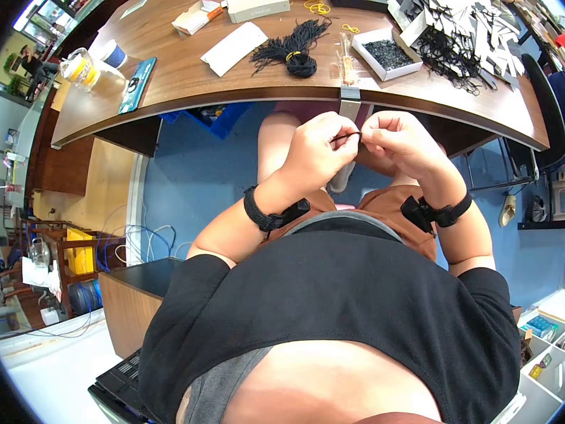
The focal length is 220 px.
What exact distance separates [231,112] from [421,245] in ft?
3.218

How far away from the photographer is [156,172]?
3.923 feet

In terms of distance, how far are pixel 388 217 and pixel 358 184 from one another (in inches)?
23.54

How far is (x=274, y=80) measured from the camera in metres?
0.336

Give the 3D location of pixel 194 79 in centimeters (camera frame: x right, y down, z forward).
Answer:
(-18.3, -26.4, 35.8)

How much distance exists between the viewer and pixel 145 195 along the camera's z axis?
1.206m

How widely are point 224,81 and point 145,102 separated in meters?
0.210

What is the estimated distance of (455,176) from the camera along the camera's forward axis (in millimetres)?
221

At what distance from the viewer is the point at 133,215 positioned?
46.45 inches

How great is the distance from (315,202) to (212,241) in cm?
27.4

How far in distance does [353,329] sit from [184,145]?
3.986 feet

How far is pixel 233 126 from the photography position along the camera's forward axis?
3.307 ft

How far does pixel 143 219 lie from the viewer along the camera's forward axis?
120.5 centimetres

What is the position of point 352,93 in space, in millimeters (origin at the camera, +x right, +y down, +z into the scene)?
(111, -192, 304)

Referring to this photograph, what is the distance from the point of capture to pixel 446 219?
247mm

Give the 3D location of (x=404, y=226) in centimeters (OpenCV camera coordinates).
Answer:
(27.5, 3.5, 43.7)

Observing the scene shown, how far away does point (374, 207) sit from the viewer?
511 millimetres

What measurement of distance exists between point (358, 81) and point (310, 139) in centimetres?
19.6
